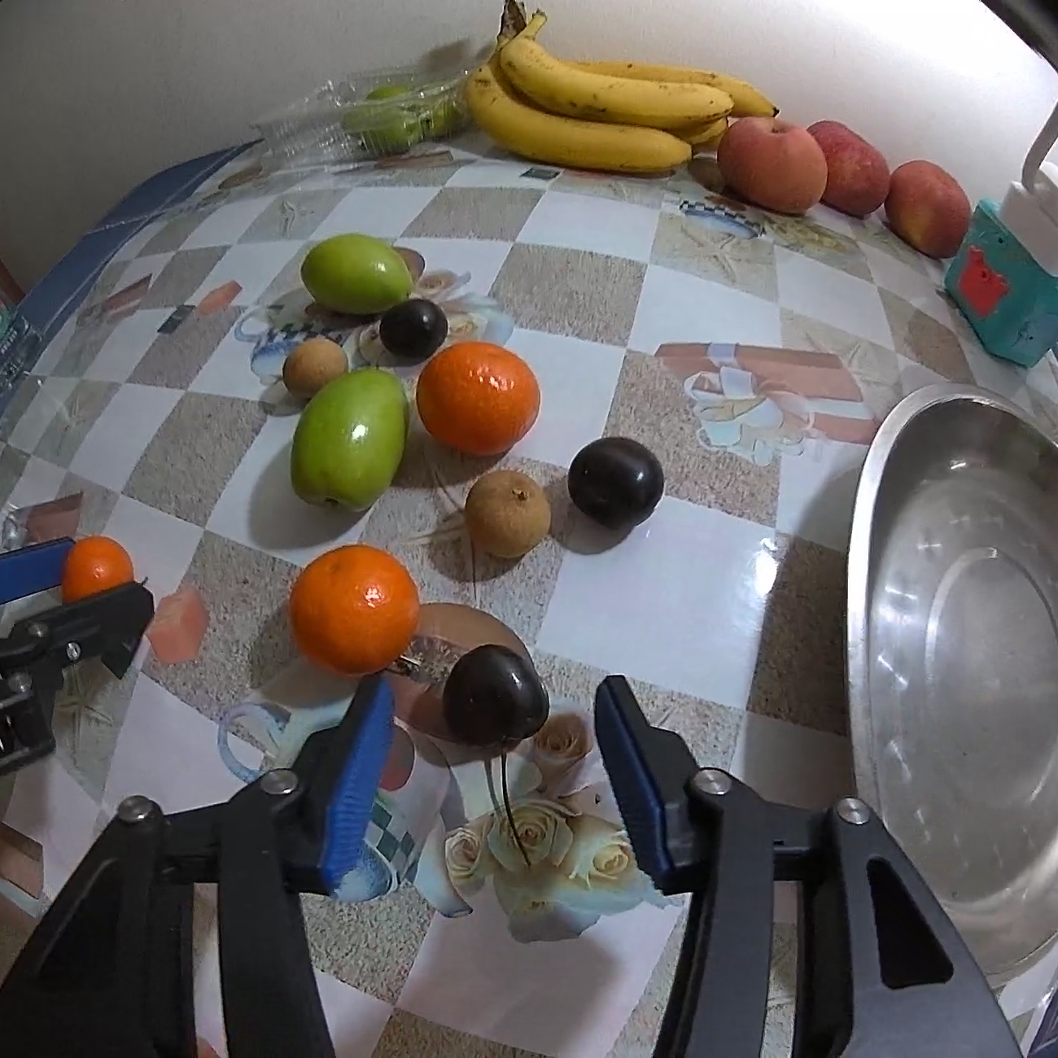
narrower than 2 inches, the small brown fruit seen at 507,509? Yes
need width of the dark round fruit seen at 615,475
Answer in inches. 1.1 inches
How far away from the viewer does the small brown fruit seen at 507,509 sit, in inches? 5.4 inches.
